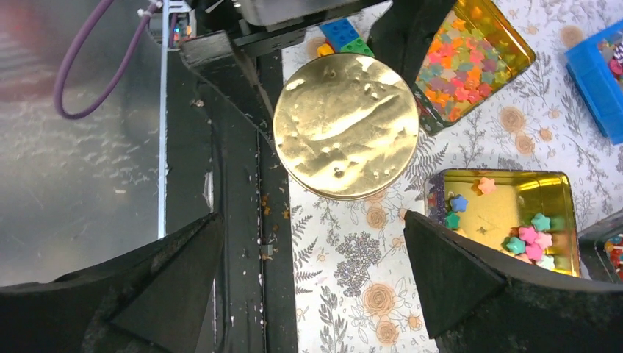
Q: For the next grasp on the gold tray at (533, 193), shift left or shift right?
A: right
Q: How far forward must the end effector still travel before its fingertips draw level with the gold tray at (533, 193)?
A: 18.9 cm
